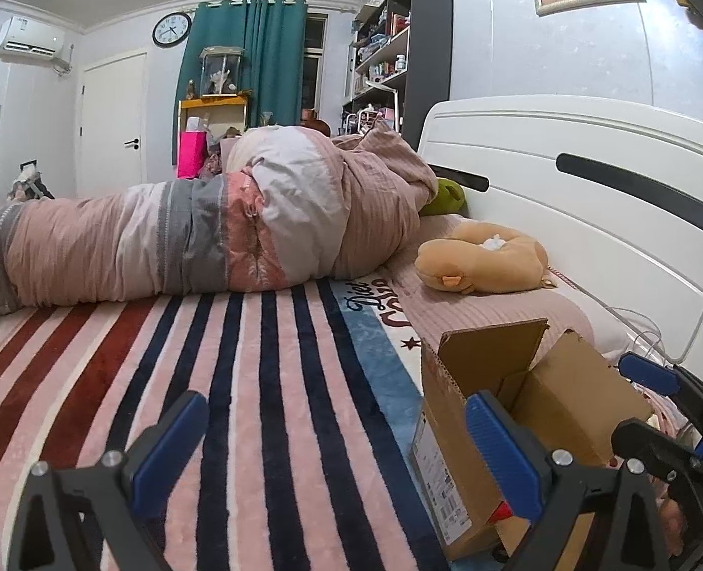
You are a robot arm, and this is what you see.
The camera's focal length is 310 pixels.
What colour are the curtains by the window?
The curtains are teal green.
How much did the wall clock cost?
Can't tell from the photo.
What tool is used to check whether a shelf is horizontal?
A spirit level.
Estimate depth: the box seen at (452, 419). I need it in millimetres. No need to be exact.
Roughly 209 mm from the viewpoint.
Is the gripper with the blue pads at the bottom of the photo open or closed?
Open.
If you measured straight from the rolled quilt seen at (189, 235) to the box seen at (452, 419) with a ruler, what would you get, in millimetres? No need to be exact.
Straight line: 568 mm.
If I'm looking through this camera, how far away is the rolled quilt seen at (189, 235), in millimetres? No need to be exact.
The rolled quilt seen at (189, 235) sits about 552 mm away.
